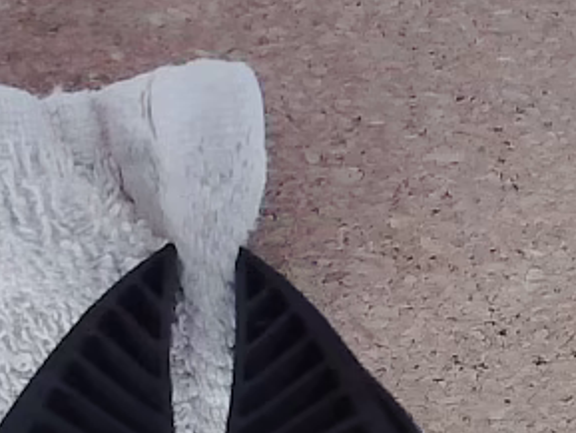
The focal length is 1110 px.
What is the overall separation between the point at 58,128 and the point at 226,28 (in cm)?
2.3

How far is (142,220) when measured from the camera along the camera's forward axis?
0.127 meters

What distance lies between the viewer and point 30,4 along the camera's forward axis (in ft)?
0.410

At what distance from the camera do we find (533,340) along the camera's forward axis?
13.2 cm

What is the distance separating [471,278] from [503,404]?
1.7 cm

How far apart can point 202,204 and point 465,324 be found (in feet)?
0.115

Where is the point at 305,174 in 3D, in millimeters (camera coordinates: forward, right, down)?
(128, 2, -5)

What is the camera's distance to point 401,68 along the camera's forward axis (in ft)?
0.421

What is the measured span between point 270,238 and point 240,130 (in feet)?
0.044

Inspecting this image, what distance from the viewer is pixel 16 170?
125 mm

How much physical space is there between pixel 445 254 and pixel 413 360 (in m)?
0.013

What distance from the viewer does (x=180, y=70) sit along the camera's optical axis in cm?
12.3

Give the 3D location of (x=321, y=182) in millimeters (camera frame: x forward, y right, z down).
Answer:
(129, 4, -4)

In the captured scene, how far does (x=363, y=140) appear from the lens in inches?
5.07

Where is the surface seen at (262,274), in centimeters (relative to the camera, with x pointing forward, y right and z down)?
(12.4, -0.3, 0.7)

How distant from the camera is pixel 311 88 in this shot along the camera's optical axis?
0.419 feet

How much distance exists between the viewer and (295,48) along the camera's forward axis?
0.127 metres

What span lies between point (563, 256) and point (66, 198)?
60mm
